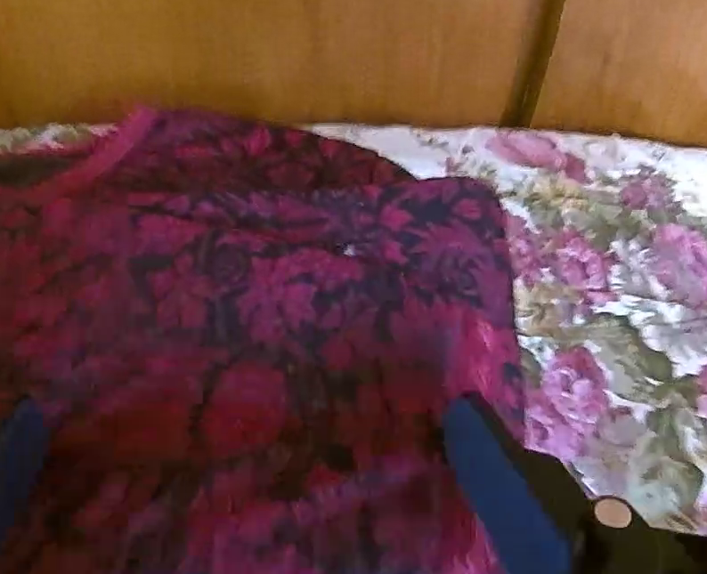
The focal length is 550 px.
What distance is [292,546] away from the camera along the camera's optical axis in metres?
0.112

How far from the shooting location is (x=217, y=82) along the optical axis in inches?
12.58

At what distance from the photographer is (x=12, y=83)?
0.936 feet

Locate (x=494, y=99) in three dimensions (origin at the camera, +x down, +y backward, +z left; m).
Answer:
(-0.128, -0.363, -0.103)

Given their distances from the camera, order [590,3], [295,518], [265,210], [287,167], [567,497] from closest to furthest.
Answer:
[567,497] → [295,518] → [265,210] → [287,167] → [590,3]

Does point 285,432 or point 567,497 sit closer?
point 567,497

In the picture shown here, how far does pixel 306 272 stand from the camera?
0.162 meters

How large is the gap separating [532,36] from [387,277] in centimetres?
25.8

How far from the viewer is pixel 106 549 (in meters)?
0.103

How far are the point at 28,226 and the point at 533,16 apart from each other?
0.323 metres

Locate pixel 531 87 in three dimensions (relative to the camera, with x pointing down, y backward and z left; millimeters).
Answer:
(-137, -360, -132)

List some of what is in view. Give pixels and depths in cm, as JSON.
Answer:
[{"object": "flowered bedspread", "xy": [687, 327], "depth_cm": 24.1}]

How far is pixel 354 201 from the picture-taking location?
0.605ft

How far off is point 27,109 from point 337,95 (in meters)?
0.208

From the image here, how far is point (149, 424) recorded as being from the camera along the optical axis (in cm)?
12.7

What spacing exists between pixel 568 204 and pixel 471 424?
20.7 cm

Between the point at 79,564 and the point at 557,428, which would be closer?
the point at 79,564

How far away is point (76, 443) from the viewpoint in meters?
0.119
